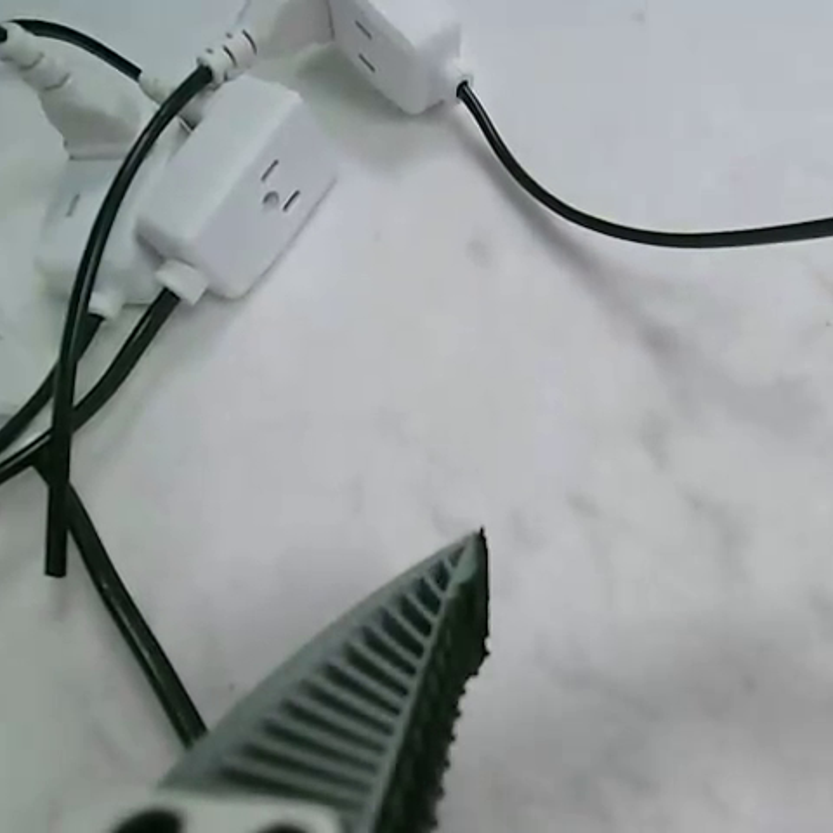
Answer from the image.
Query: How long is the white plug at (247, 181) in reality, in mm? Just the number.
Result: 55
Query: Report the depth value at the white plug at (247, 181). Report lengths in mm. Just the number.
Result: 188
